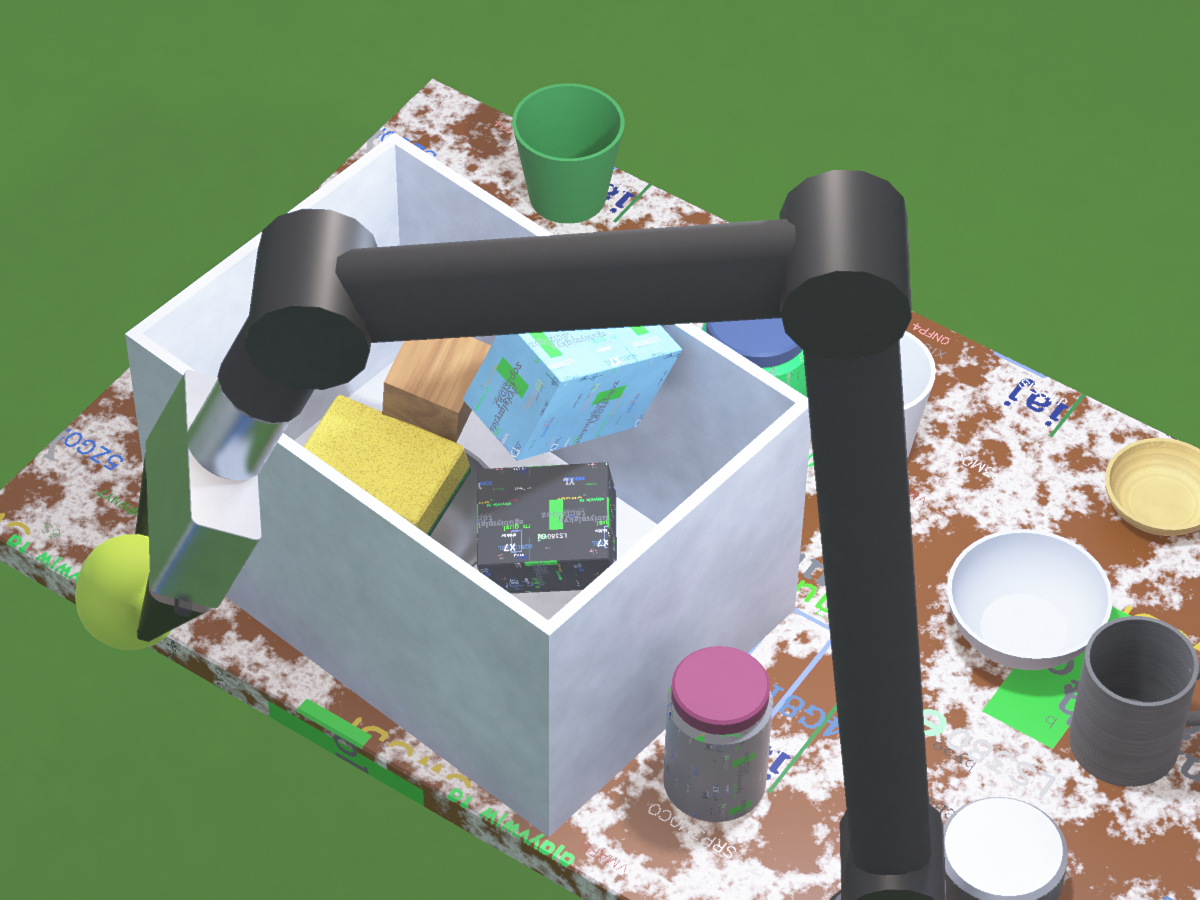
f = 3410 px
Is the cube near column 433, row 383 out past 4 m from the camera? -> no
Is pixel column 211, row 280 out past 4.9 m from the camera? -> no
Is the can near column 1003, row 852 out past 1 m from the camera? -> yes
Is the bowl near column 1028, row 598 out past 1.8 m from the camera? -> yes
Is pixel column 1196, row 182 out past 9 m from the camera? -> no
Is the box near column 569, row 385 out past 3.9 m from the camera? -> no
